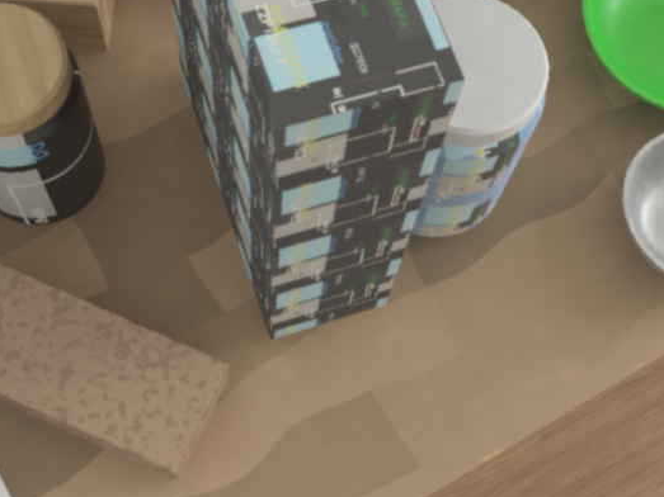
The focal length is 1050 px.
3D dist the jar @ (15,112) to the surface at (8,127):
0.3 inches
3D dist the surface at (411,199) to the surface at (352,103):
3.8 inches
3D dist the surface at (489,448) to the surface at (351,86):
10.0 inches
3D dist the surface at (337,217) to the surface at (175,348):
5.3 inches
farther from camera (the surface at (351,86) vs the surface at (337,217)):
The surface at (337,217)
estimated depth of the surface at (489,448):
20.6 inches
